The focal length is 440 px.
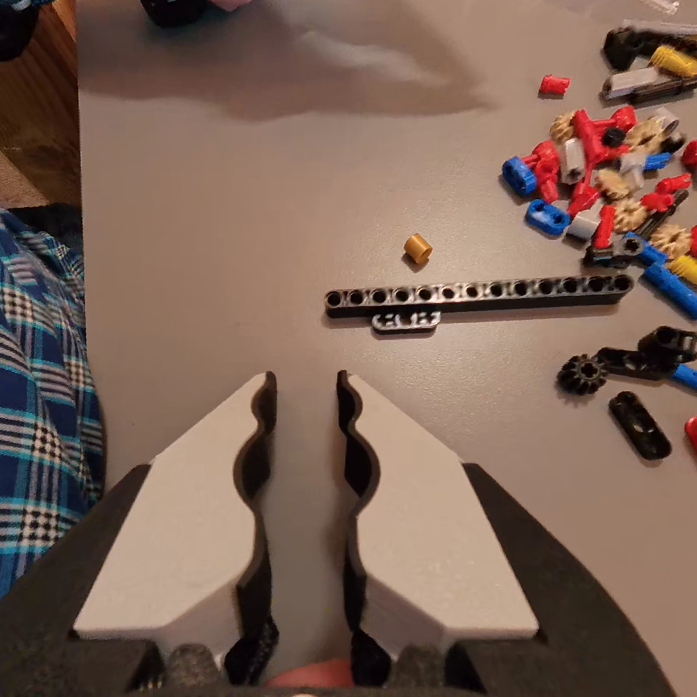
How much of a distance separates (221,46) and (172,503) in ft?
0.751

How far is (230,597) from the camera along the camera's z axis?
61 millimetres

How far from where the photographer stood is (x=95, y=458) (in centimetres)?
14.8

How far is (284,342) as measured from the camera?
16.6 cm

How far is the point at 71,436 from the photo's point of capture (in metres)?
0.130

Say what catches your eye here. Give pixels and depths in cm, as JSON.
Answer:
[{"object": "long black beam", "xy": [480, 292], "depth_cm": 16.4}]

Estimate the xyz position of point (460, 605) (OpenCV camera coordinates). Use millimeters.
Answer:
(17, 39, 63)

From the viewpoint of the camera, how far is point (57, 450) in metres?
0.113

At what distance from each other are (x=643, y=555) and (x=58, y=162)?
76.7 cm

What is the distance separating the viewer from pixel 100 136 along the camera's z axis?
0.211m

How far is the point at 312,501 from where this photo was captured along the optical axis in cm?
14.2

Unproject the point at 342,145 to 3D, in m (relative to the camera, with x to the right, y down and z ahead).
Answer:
(-0.005, -0.082, 0.202)

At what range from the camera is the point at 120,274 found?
0.181 m

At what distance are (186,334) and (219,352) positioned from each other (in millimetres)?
16

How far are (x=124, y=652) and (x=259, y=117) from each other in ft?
0.696
